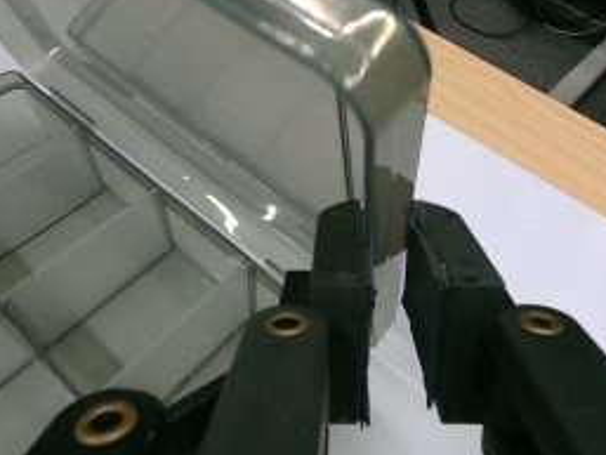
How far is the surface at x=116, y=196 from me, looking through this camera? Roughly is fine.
roughly 25 cm
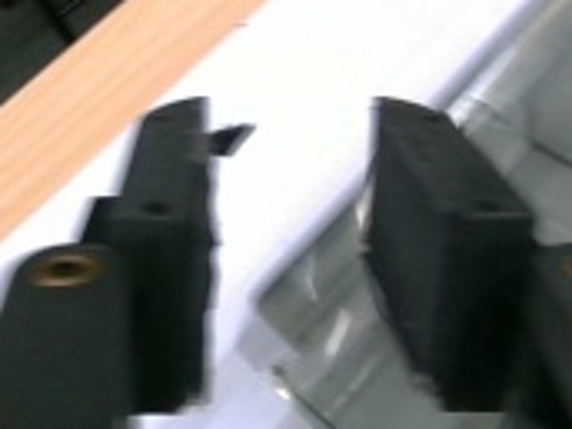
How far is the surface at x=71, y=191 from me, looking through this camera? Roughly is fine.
roughly 35 cm
